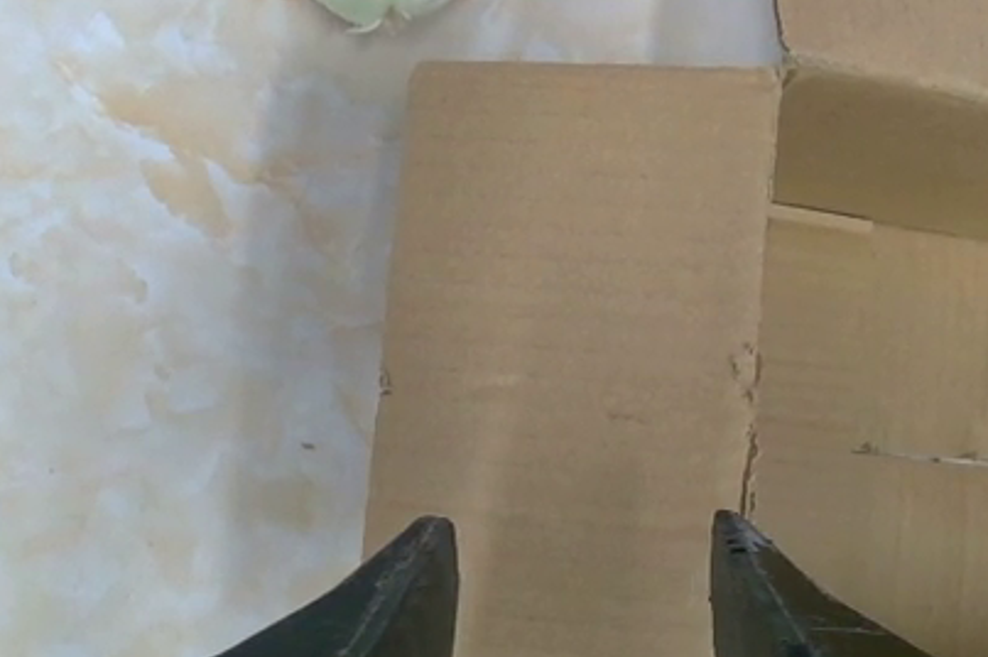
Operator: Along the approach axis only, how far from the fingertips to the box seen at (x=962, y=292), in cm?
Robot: 16.6
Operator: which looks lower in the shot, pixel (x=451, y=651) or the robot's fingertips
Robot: pixel (x=451, y=651)
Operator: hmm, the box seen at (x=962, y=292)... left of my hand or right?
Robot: right
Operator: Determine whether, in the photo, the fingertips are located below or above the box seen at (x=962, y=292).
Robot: below
